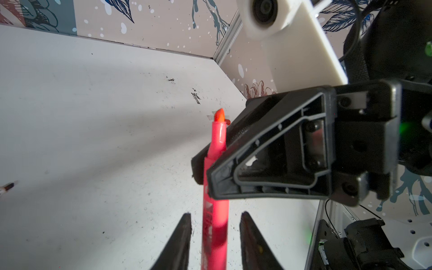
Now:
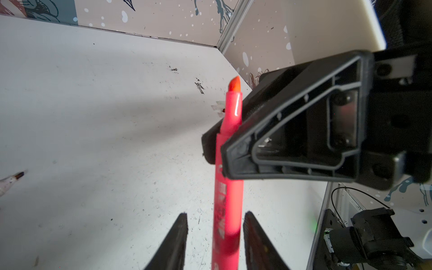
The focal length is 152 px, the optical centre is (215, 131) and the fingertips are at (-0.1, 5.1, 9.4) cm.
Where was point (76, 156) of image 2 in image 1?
[69, 166]
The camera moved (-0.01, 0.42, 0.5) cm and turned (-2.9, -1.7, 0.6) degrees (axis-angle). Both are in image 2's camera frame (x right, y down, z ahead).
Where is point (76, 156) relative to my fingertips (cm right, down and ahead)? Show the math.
In image 1: (69, 166)
Lens distortion: small
Corrected for the turn = (69, 166) rotated by (2.9, 1.7, -0.6) degrees = (79, 159)
Shift in x = 79 - 76 = 3 px, too small to triangulate
Depth by eye ≈ 22.4 cm
Right of the camera ≈ -20.5 cm
Down from the camera ≈ 3.5 cm
Offset = (right, down, depth) - fingertips = (-20.5, 3.5, 22.4) - (-0.1, 5.1, 9.4) = (-20.4, -1.6, 13.0) cm
Between the fingers? no
